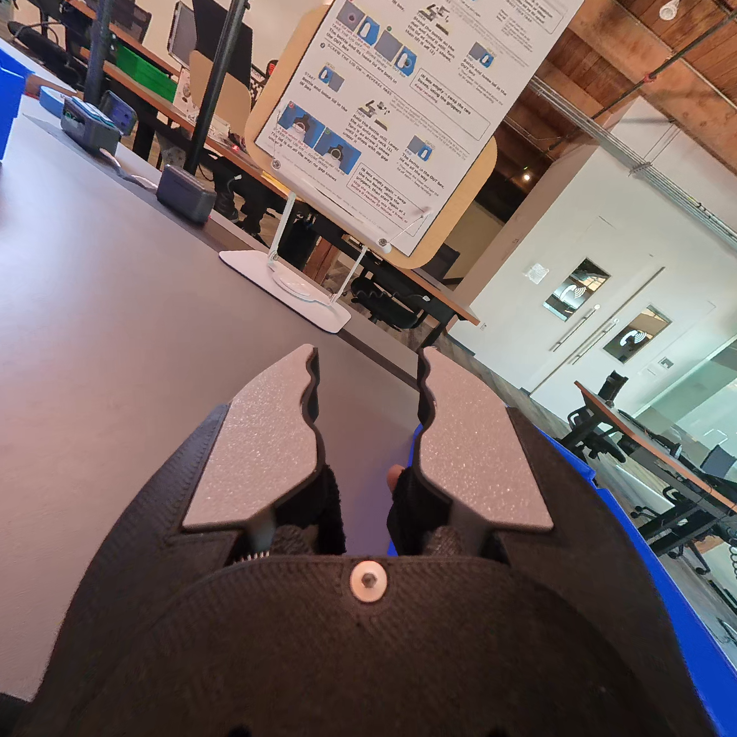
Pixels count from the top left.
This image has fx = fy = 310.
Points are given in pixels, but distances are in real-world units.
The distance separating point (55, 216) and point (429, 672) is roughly 49 centimeters.
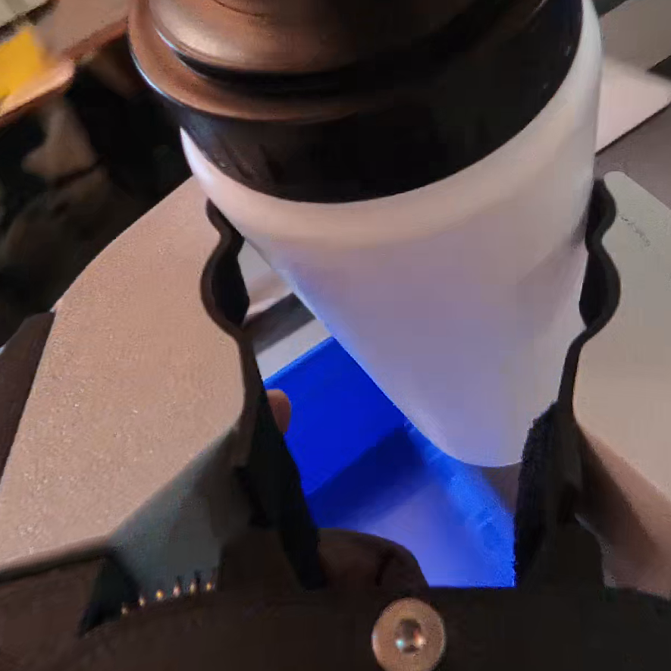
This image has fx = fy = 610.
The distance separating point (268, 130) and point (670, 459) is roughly 6 centimeters.
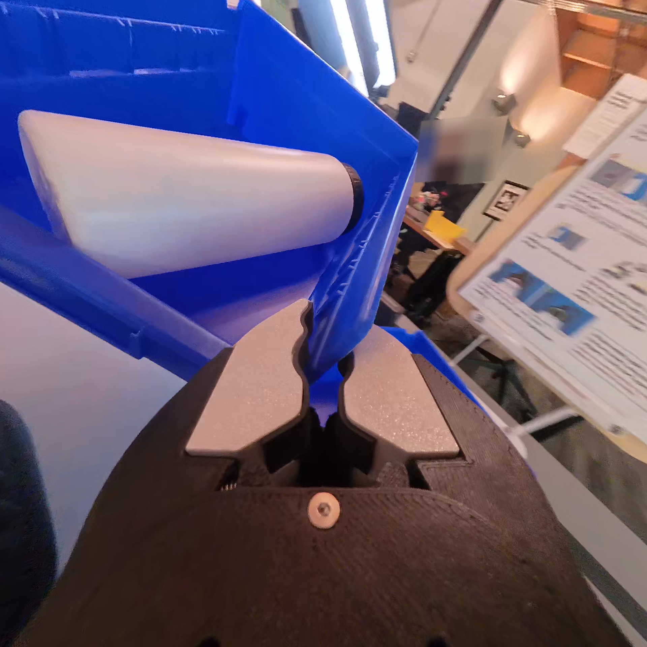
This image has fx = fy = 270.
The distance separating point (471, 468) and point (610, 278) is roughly 42 centimeters.
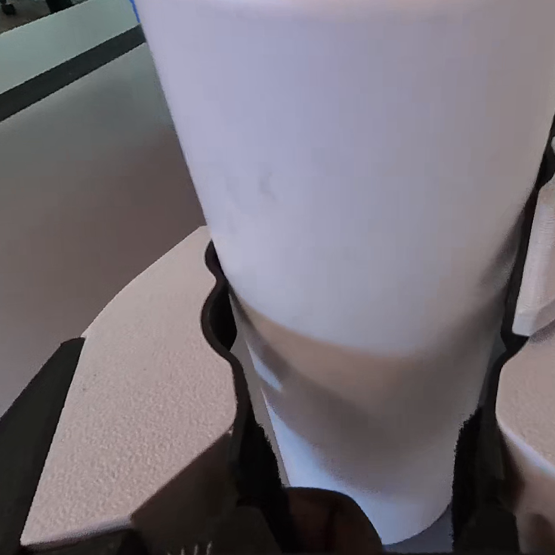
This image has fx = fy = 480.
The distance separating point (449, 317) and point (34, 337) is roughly 24 centimeters.
